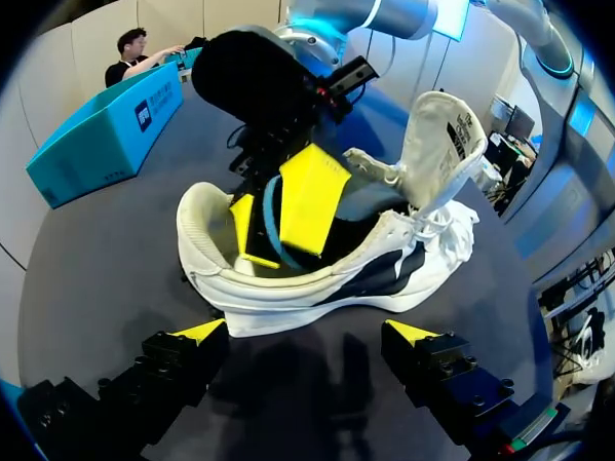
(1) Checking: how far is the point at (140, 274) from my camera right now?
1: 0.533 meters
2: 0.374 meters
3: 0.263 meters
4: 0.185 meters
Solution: 4: 0.185 meters
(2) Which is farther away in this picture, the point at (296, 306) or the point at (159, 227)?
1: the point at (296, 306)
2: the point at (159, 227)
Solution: 2: the point at (159, 227)
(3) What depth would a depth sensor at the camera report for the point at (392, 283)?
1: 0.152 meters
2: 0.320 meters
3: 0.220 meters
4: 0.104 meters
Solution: 1: 0.152 meters
